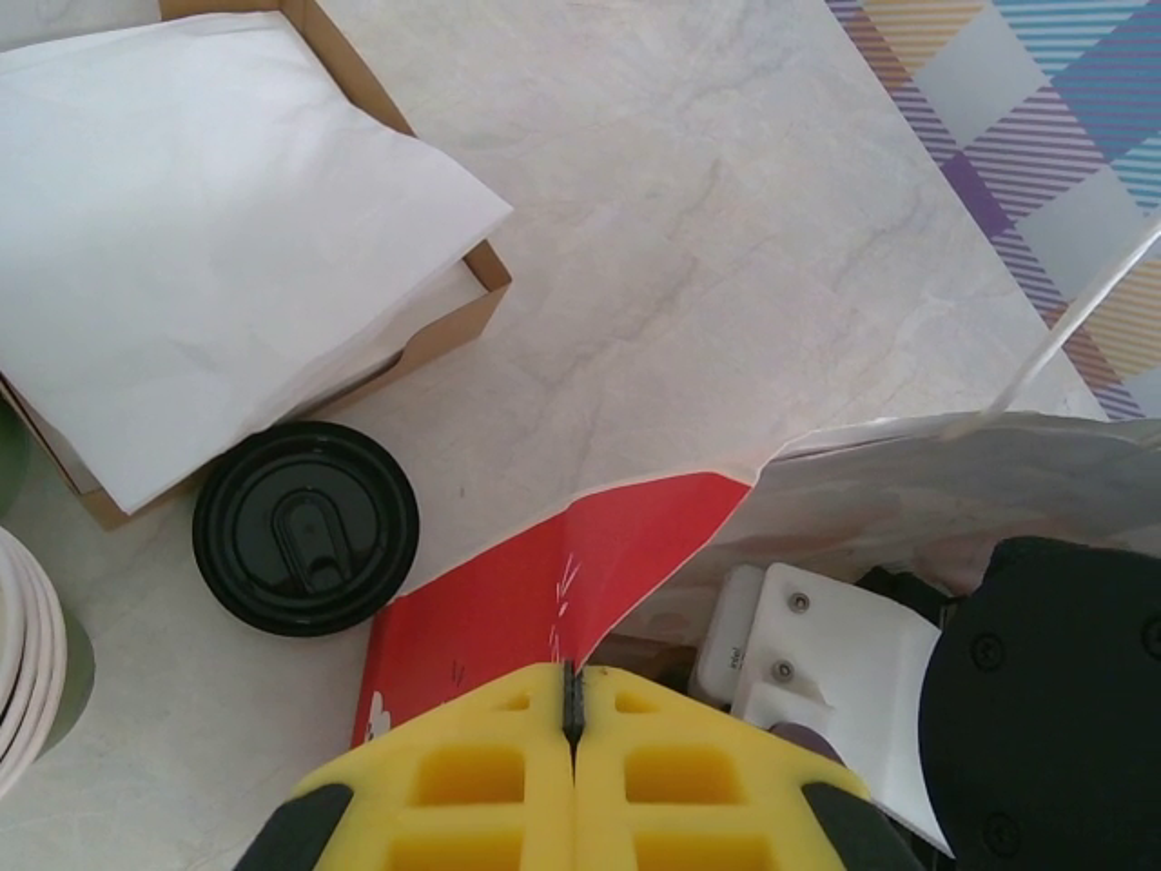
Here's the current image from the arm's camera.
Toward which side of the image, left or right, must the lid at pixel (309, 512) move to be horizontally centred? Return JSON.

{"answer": "right"}

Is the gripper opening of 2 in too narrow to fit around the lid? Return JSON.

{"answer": true}

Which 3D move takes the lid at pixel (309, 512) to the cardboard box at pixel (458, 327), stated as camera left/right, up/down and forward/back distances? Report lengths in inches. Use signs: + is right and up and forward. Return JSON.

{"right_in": 2.3, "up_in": 3.5, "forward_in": 1.8}

